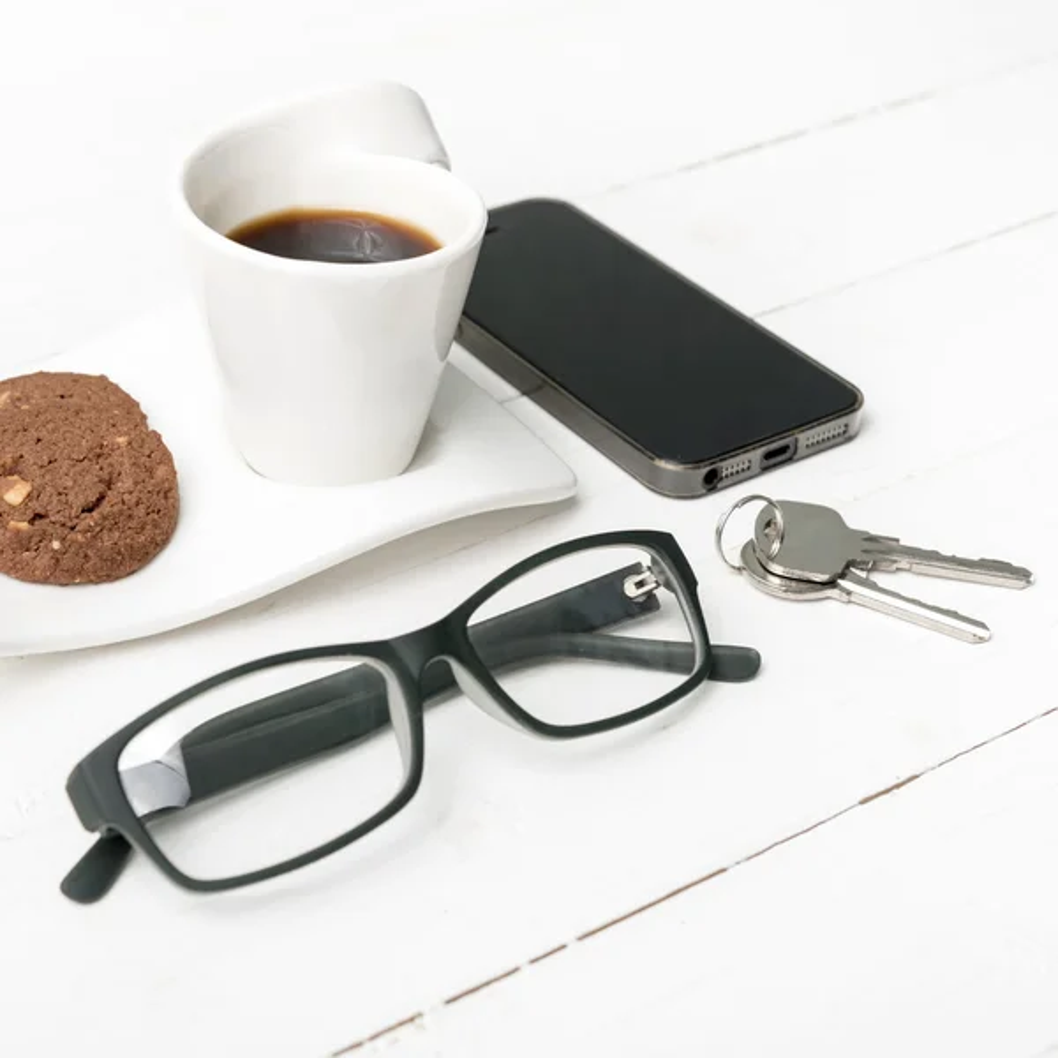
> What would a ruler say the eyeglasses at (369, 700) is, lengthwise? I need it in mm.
Probably 137 mm.
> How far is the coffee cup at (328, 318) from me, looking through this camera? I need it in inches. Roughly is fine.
19 in.
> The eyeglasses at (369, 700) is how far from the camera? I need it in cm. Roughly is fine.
49 cm.
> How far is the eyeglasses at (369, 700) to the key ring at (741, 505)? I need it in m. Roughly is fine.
That's roughly 0.10 m.
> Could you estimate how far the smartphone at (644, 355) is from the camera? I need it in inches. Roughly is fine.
I'd estimate 23 in.
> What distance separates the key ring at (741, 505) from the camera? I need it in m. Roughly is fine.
Roughly 0.55 m.
